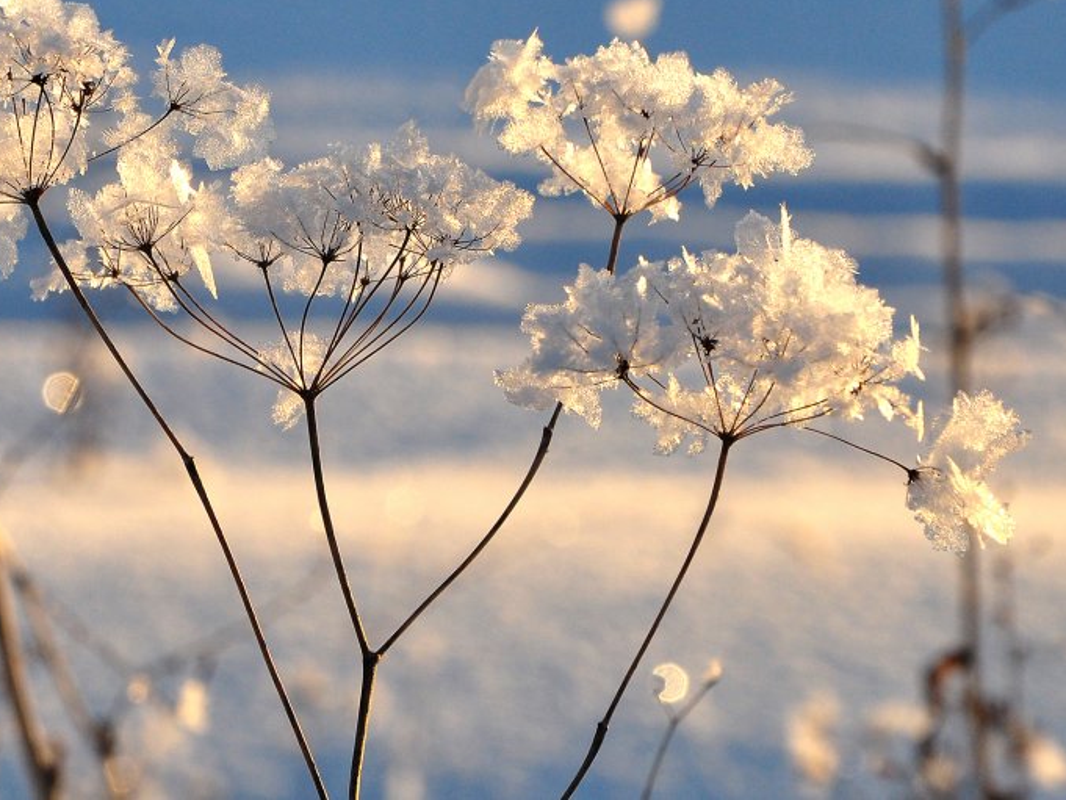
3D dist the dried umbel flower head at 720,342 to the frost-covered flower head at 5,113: 11.6cm
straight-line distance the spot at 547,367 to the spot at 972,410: 7.0cm
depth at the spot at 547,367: 29.1cm
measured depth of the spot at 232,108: 31.4cm
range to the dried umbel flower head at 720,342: 29.4cm
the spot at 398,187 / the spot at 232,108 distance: 3.2cm
